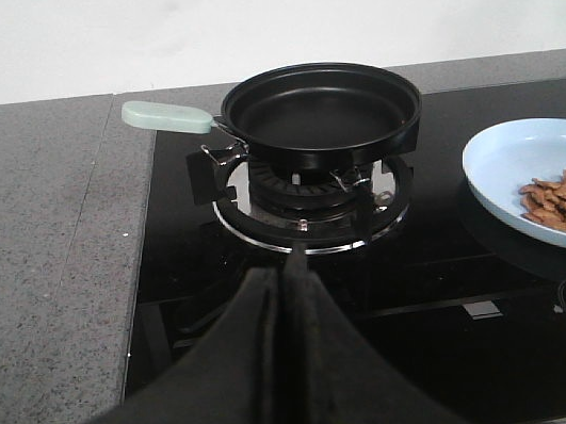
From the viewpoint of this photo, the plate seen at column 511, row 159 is 19 inches away.
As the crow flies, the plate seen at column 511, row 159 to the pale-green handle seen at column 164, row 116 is 13 inches.
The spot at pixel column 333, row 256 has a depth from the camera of 16 inches.
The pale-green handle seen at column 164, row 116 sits 15 inches from the camera.
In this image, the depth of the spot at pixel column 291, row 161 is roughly 15 inches.
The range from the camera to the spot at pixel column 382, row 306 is 14 inches.
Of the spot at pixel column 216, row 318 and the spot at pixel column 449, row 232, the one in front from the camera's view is the spot at pixel column 216, row 318.
